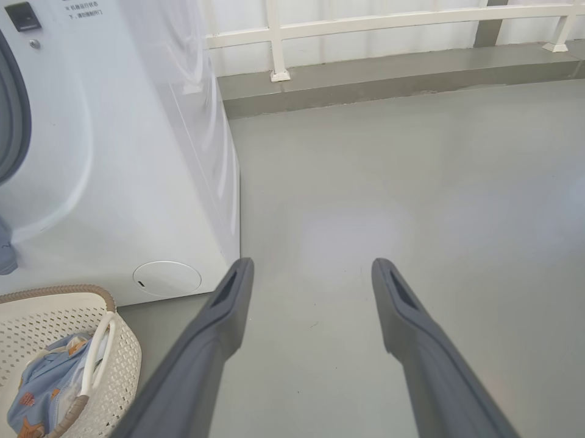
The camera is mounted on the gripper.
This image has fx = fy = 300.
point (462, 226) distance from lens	60.4 cm
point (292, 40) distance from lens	106.9 cm
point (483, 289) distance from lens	50.3 cm
